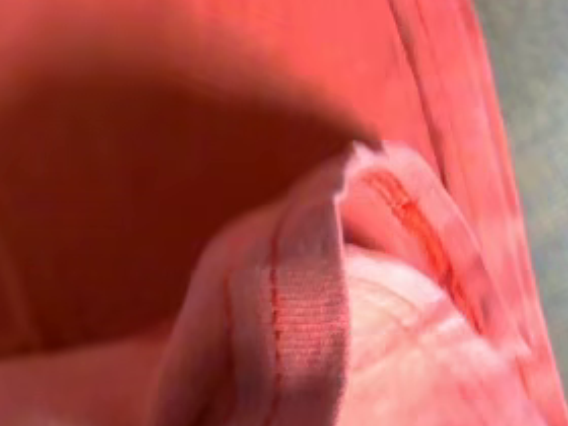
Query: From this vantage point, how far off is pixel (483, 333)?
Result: ~20.8 centimetres
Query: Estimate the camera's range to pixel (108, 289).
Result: ~22.3 centimetres
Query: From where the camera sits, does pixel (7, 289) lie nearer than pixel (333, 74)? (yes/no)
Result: No
